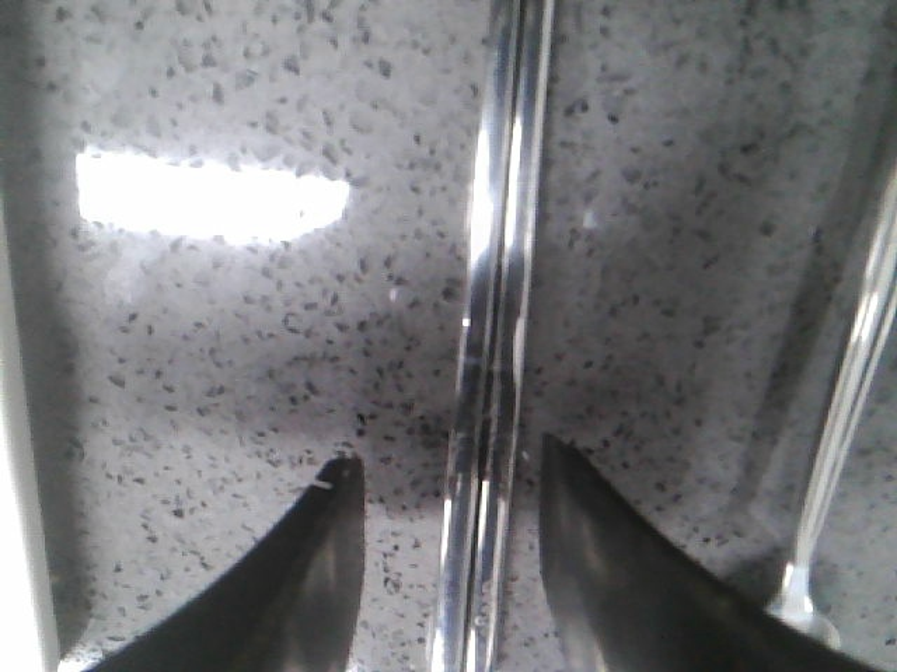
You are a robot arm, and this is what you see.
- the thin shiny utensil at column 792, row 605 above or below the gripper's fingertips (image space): below
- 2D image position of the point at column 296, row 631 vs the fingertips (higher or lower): lower
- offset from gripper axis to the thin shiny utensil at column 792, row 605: 7 centimetres to the right; 3 centimetres down
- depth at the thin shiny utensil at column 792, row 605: 14 centimetres
